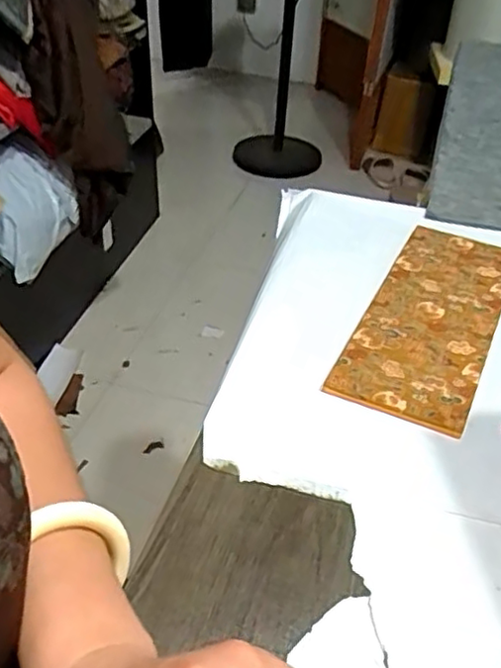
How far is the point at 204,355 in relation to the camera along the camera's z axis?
1.76m

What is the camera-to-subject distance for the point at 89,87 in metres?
1.38

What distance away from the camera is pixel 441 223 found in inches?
28.02

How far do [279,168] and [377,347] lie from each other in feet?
7.52

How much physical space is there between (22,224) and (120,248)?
19.74 inches

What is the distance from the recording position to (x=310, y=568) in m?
0.36

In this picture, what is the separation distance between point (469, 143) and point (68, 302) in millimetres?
1302

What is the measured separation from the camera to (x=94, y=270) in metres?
1.83

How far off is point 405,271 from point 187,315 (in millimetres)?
1262

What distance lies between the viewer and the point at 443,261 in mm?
633

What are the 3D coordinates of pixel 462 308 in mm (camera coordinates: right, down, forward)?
(189, -20, 572)

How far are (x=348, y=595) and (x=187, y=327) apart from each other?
151.5cm

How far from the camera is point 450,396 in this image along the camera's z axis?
18.85 inches

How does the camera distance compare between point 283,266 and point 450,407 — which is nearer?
point 450,407

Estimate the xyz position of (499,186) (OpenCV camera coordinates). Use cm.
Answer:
(28.9, -16.6, 76.4)

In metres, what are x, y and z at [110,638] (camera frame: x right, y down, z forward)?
(-0.057, 0.125, 0.248)

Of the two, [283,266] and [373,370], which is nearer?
[373,370]

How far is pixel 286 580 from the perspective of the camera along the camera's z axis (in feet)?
1.17

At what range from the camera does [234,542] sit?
37.4cm

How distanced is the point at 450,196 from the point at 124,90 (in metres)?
1.33
